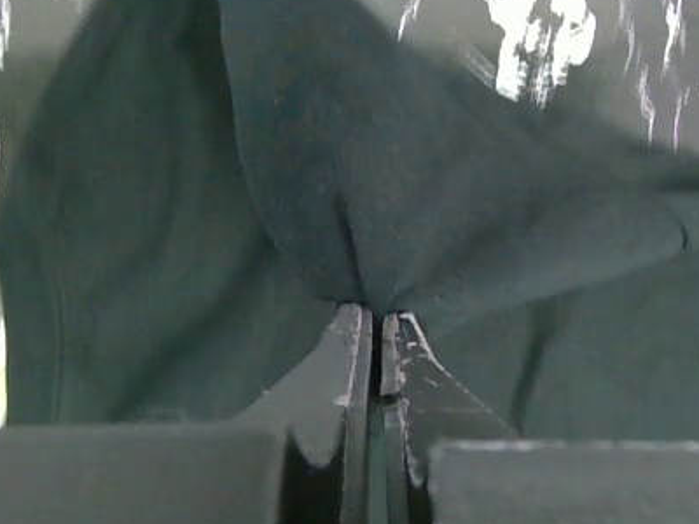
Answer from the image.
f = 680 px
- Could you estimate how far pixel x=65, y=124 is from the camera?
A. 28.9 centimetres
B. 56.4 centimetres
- A
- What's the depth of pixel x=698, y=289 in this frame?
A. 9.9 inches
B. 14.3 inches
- B
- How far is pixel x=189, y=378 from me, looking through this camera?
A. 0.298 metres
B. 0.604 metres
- A
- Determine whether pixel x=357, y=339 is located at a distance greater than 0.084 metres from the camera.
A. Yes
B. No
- A
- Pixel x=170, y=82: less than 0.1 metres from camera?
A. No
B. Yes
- A
